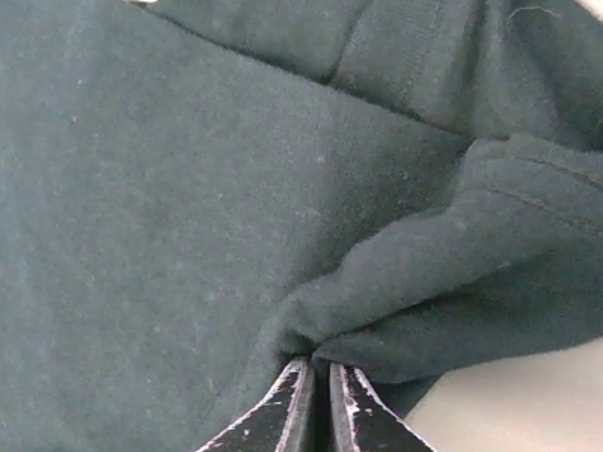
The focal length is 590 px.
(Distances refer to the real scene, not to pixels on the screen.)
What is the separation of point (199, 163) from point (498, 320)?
9.4 cm

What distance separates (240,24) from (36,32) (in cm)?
7.9

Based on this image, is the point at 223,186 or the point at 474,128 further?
the point at 223,186

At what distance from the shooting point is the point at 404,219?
0.14m

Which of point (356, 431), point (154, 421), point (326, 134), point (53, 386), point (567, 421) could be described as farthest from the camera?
point (53, 386)

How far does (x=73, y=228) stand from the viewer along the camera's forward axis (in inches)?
7.77

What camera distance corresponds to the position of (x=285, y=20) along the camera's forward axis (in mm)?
167

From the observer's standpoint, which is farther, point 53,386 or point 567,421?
point 53,386

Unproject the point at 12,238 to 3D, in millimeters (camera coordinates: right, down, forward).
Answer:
(-100, 5, 211)

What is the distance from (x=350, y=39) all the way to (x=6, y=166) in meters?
0.13

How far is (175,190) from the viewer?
17.8 cm

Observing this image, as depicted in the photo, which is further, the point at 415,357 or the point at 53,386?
the point at 53,386

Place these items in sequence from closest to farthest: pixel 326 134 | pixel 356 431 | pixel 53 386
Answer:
pixel 356 431
pixel 326 134
pixel 53 386

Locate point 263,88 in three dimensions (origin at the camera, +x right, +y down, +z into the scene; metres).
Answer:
(-0.010, -0.037, 0.166)

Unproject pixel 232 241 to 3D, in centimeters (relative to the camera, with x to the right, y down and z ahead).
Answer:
(-1.9, 0.5, 16.5)

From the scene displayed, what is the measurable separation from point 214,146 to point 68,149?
0.06m

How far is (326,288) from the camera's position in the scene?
14.0 cm

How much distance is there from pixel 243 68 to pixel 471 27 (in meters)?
0.06

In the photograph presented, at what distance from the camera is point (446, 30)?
0.14 m

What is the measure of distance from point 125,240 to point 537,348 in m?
0.12

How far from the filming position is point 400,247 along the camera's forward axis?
0.429ft

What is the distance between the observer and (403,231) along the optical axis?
0.13 meters

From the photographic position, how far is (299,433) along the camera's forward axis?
9.1 cm
